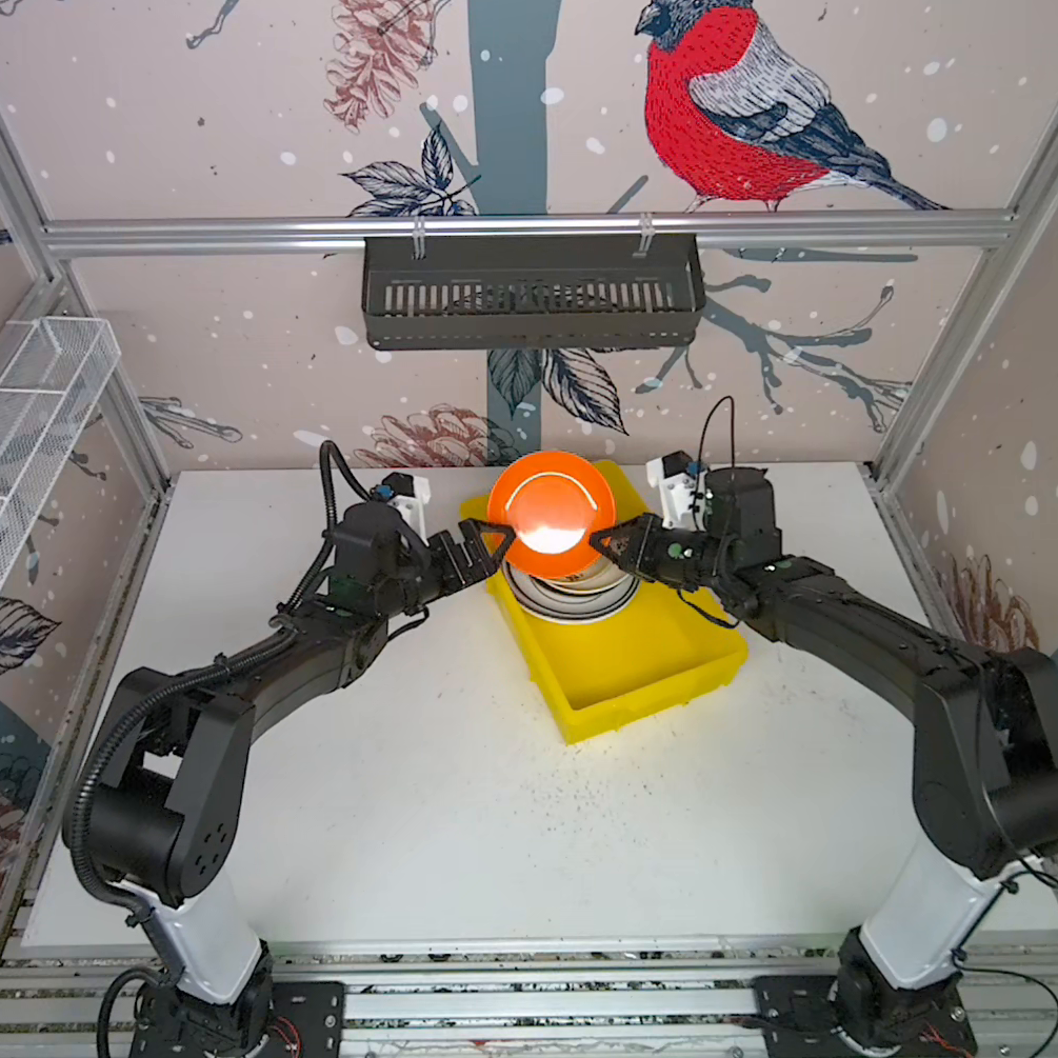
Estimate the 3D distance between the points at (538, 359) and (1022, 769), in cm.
81.8
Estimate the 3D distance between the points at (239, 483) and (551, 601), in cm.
56.2
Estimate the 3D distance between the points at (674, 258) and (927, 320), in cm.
41.4
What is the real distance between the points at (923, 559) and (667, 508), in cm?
59.7
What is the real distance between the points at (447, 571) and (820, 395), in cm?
72.7
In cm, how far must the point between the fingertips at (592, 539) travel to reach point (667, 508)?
10.7
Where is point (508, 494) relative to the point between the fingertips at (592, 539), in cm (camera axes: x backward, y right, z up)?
0.2, -10.0, 5.4
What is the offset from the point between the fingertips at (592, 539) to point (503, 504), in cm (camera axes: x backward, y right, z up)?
0.4, -10.6, 4.1
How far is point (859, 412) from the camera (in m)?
1.220
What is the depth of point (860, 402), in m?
1.206
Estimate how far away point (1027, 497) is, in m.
0.946
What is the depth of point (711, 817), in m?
0.886
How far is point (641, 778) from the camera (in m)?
0.913
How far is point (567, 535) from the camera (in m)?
0.921
